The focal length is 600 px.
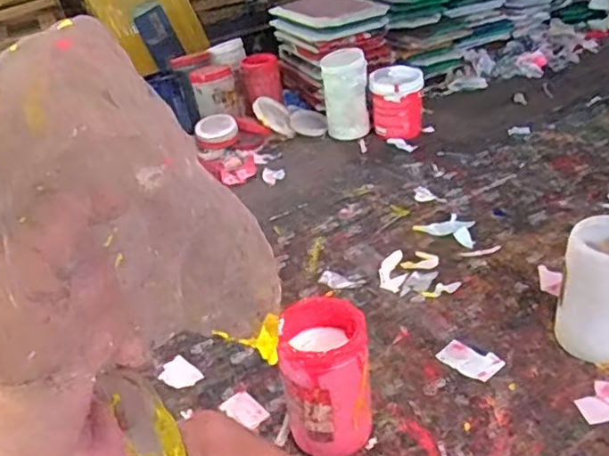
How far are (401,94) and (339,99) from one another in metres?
0.131

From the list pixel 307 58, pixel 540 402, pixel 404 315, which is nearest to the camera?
pixel 540 402

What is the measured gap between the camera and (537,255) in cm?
92.3

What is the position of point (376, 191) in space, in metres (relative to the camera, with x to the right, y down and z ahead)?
(0.136, -0.068, 1.125)

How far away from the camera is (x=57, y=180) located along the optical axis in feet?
0.586

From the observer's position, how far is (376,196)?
1.114 m

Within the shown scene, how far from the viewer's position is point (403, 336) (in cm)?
81.4

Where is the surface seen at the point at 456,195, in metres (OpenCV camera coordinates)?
(0.277, -0.059, 1.092)

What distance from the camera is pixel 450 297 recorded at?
869 mm

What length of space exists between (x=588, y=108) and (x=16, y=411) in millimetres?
1369

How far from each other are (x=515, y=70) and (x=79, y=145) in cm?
148.8

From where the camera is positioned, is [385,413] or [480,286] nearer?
[385,413]

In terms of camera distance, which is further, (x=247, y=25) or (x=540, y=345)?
(x=247, y=25)

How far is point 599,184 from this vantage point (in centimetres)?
105.5

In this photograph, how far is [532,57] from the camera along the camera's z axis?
150.5cm

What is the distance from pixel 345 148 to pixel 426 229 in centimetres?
34.8

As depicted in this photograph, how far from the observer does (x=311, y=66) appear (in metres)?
1.392

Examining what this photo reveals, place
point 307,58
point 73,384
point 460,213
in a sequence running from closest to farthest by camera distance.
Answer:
1. point 73,384
2. point 460,213
3. point 307,58

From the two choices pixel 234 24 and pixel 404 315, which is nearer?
pixel 404 315

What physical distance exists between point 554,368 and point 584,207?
372 millimetres

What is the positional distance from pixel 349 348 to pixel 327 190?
0.597m

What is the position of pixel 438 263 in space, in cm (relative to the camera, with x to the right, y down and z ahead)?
(20.7, 5.4, 92.5)

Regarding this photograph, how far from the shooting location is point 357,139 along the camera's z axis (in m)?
1.304
